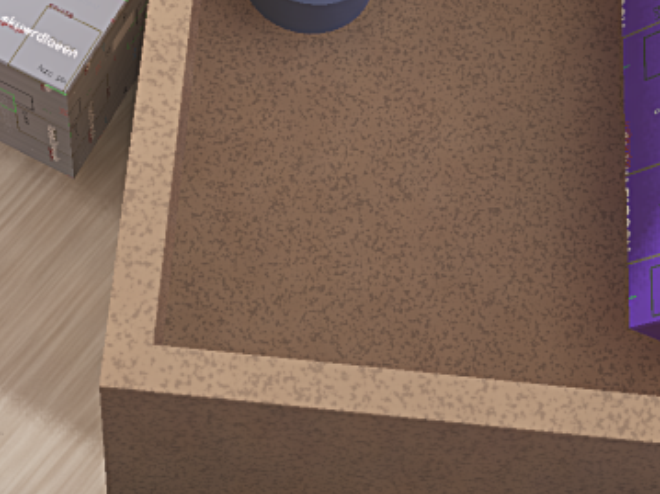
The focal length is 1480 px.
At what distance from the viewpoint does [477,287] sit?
0.549 meters

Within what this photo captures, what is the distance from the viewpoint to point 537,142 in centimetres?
57.4

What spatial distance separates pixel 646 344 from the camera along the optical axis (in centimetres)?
54.9

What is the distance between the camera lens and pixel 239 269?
54.0 centimetres

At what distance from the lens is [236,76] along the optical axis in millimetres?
569

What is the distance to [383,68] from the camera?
578mm

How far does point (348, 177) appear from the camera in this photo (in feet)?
1.834

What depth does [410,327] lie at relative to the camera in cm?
54.0

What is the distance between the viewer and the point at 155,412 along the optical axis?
0.365 metres
